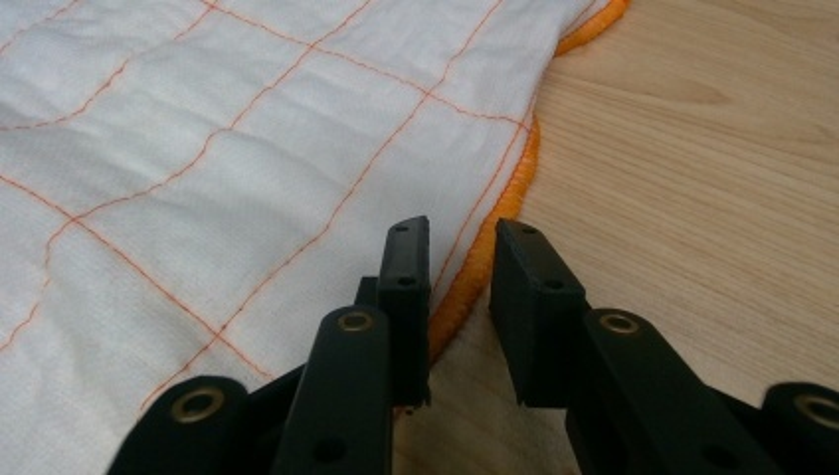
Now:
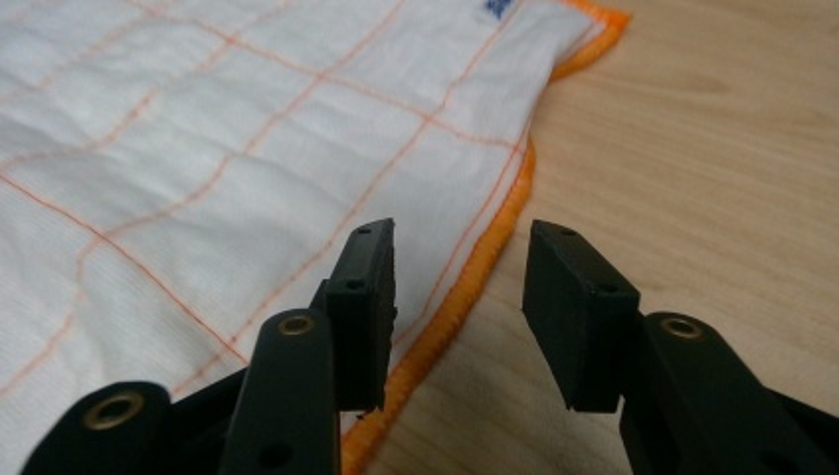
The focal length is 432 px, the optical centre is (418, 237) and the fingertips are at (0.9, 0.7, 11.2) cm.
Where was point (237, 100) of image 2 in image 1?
[221, 71]
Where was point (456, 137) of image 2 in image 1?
[457, 113]
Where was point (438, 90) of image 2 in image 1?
[437, 63]
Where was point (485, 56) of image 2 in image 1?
[487, 27]
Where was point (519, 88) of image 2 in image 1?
[524, 61]
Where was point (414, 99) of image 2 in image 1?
[412, 73]
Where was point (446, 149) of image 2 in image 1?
[447, 125]
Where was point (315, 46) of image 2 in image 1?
[306, 14]
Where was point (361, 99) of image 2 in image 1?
[356, 72]
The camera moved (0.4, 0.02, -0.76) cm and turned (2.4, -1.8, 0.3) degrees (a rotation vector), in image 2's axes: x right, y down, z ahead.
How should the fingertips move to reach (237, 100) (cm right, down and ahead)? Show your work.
In image 1: (221, 71)
Lens distortion: small
With the camera's turn undone = (221, 71) rotated by (-2.4, 1.8, -0.3) degrees = (239, 94)
Disparity in y = 94 - 100 = -6 px, too small to triangulate
Estimated depth: about 15.7 cm
Right of the camera = (x - centre x) * depth / focal length = (237 - 418) * 15.7 / 432 = -6.6 cm
Down from the camera = (y - centre y) * depth / focal length = (100 - 237) * 15.7 / 432 = -5.0 cm
From the fingertips = (right, down, depth) - fingertips = (-6.6, -5.0, 15.7) - (0.9, 0.7, 11.2) = (-7.5, -5.7, 4.5) cm
Would closing now pinch that exact spot? no
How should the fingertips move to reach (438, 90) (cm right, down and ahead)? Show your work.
In image 1: (437, 63)
Lens distortion: small, but the parallax is too slight for a reliable depth
Estimated depth: about 15.0 cm
Right of the camera = (x - centre x) * depth / focal length = (438 - 418) * 15.0 / 432 = 0.7 cm
Down from the camera = (y - centre y) * depth / focal length = (90 - 237) * 15.0 / 432 = -5.1 cm
From the fingertips = (right, down, depth) - fingertips = (0.7, -5.1, 15.0) - (0.9, 0.7, 11.2) = (-0.2, -5.8, 3.8) cm
Would closing now pinch that exact spot? no
